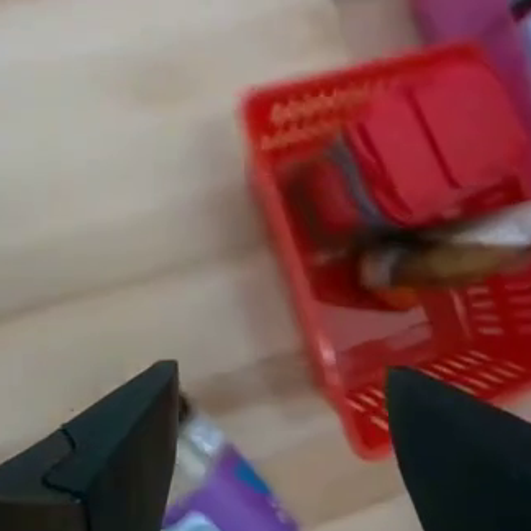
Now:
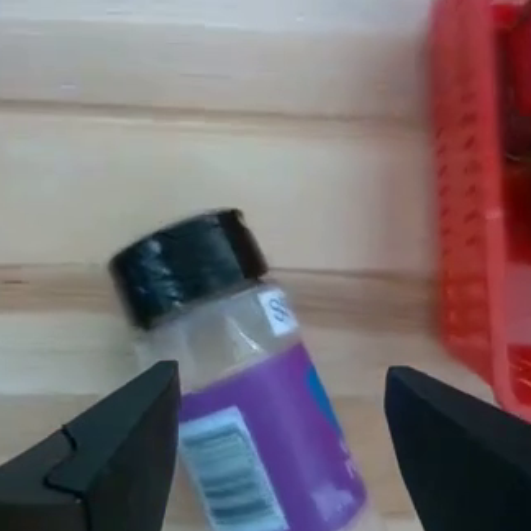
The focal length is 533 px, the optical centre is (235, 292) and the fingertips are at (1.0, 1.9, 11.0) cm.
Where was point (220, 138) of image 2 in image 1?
[121, 302]
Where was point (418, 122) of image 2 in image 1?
[259, 241]
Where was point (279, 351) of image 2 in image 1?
[213, 460]
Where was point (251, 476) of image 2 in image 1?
out of view
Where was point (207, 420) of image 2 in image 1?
[183, 523]
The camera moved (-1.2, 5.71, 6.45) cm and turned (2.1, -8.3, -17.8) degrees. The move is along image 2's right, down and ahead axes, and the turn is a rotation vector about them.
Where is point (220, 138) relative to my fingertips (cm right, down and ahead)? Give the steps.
Match in image 1: (121, 302)
Lens distortion: small
With the camera's turn undone = (121, 302) rotated by (-2.1, 8.3, 17.8) degrees = (198, 298)
Disparity in y = 298 − 138 = 160 px
Pixels from centre = 298 − 292 = 6 px
Depth = (focal length × move down − pixels from centre × move ahead) ÷ disparity = (533 × 5.71 − 6 × 6.45) ÷ 160 = (3043.43 − 38.7) ÷ 160 = 3004.73 ÷ 160 = 18.8 cm
Right of the camera = (x − centre x) × depth ÷ focal length = (220 − 235) × 18.8 ÷ 533 = -0.5 cm
Down from the camera = (y − centre y) × depth ÷ focal length = (138 − 292) × 18.8 ÷ 533 = -5.4 cm
Offset = (right, down, depth) − fingertips = (-0.5, -5.4, 18.8) − (1.0, 1.9, 11.0) = (-1.5, -7.3, 7.8) cm
Is that point where the fingertips would close? no
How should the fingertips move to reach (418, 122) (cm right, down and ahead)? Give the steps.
Match in image 1: (259, 241)
Lens distortion: small
With the camera's turn undone = (259, 241) rotated by (-2.1, 8.3, 17.8) degrees = (348, 282)
Disparity in y = 282 − 122 = 160 px
Pixels from centre = 282 − 292 = -10 px
Depth = (focal length × move down − pixels from centre × move ahead) ÷ disparity = (533 × 5.71 − (-10) × 6.45) ÷ 160 = (3043.43 − (-64.5)) ÷ 160 = 3107.93 ÷ 160 = 19.4 cm
Right of the camera = (x − centre x) × depth ÷ focal length = (418 − 235) × 19.4 ÷ 533 = 6.7 cm
Down from the camera = (y − centre y) × depth ÷ focal length = (122 − 292) × 19.4 ÷ 533 = -6.2 cm
Offset = (right, down, depth) − fingertips = (6.7, -6.2, 19.4) − (1.0, 1.9, 11.0) = (5.7, -8.1, 8.4) cm
Is that point where the fingertips would close? no
